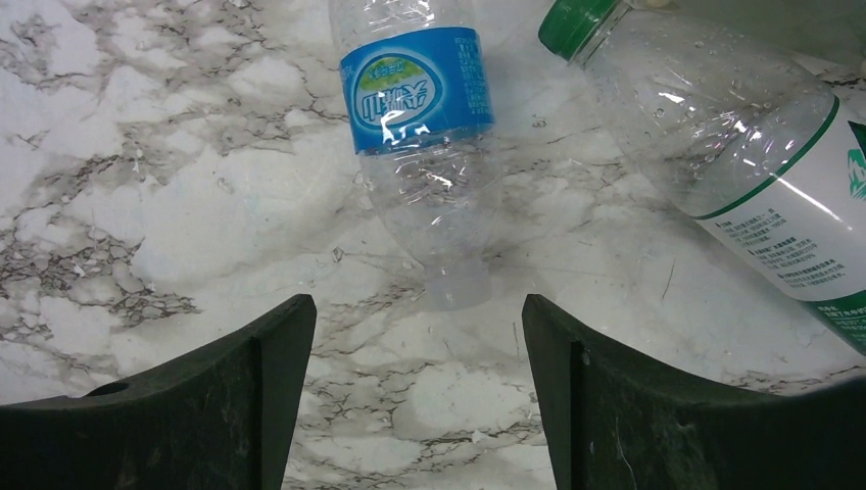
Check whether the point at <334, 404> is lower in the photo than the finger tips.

yes

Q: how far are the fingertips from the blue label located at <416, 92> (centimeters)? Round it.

8 cm

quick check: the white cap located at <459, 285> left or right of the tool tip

right

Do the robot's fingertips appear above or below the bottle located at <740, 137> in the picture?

below

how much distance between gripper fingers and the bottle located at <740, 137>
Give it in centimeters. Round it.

13 cm

